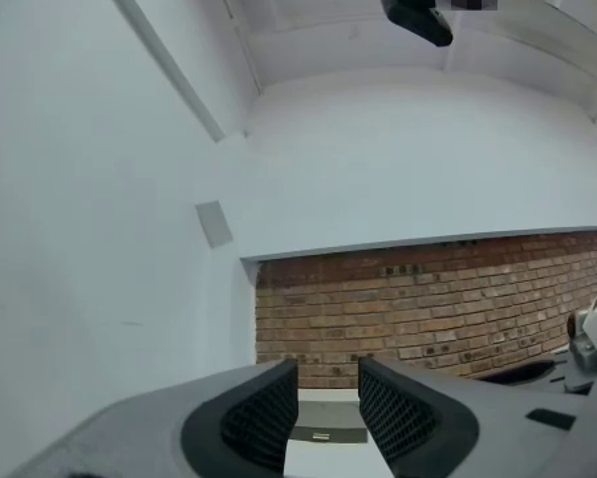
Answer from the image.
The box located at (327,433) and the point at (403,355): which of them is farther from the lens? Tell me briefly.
The point at (403,355) is deeper.

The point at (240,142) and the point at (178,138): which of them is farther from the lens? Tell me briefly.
The point at (240,142) is deeper.

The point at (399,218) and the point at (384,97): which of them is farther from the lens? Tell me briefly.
The point at (384,97) is deeper.

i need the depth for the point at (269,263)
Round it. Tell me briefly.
Roughly 45 inches from the viewpoint.

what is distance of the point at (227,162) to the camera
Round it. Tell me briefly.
That's 43 inches.

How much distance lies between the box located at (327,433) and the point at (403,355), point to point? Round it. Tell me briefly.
approx 22 inches

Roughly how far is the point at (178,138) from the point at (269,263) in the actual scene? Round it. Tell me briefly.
That's roughly 32 inches.

